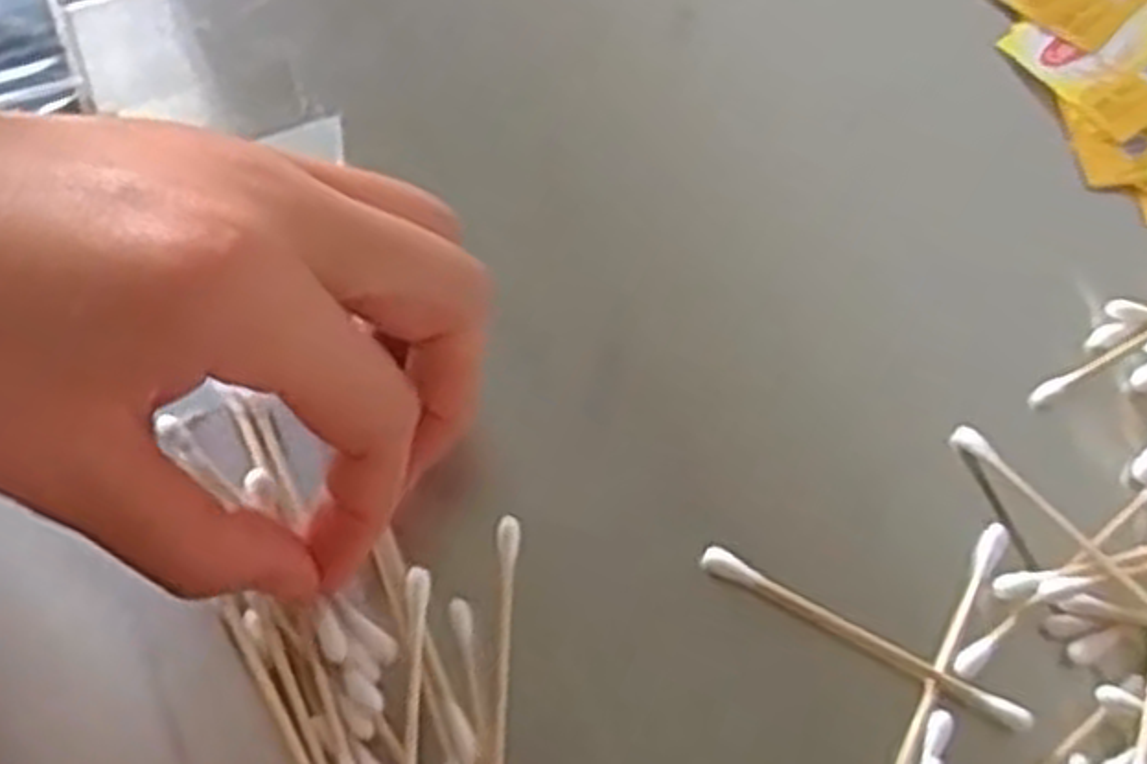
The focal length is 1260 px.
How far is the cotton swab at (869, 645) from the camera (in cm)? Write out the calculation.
Edge pixels: (702, 554), (1033, 724)
True size ≈ 7.7 cm
Size in pixels = √((1033 - 702)² + (724 - 554)²) = 372 px
Distance from the camera = focal length × true size / size in pixels = 1260 × 7.7 / 372 = 26.1 cm
